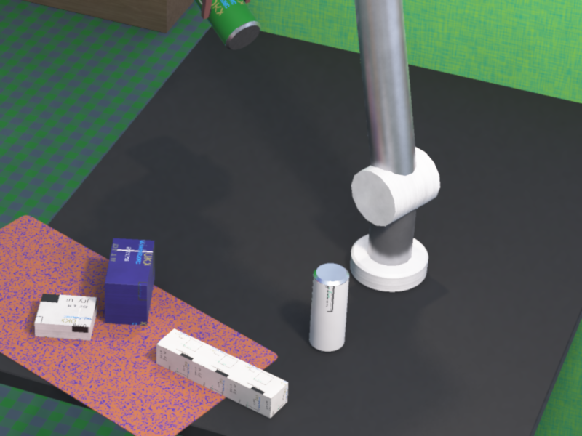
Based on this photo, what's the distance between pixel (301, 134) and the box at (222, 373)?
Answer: 0.71 m
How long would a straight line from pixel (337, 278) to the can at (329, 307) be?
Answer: 0.05 m
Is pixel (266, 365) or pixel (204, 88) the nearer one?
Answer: pixel (266, 365)
